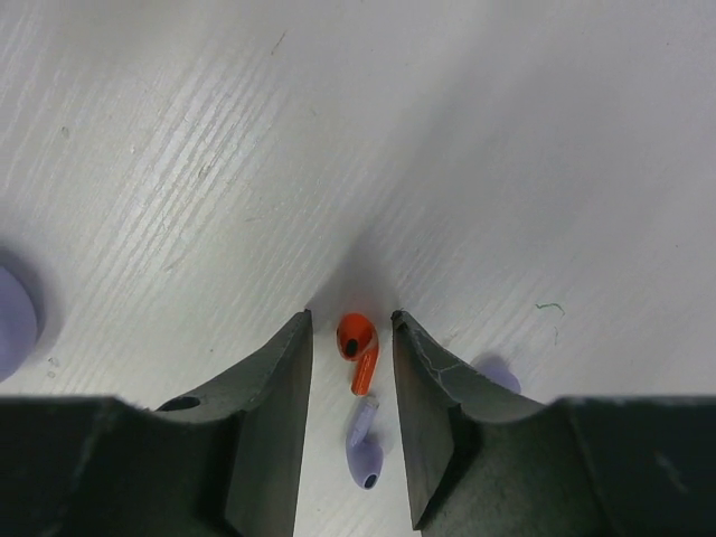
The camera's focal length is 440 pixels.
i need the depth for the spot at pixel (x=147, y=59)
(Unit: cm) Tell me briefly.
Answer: From where the picture was taken, the spot at pixel (x=147, y=59) is about 12.6 cm away.
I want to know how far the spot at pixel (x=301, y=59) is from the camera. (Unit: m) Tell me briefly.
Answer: The spot at pixel (x=301, y=59) has a depth from the camera of 0.127 m.
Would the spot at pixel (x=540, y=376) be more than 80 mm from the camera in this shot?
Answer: Yep.
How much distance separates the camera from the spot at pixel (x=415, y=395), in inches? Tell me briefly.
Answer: Looking through the camera, the spot at pixel (x=415, y=395) is about 3.4 in away.
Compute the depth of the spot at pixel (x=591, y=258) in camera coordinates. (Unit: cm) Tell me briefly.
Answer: From the viewpoint of this photo, the spot at pixel (x=591, y=258) is 14.7 cm away.
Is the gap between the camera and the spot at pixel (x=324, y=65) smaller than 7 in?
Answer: Yep.
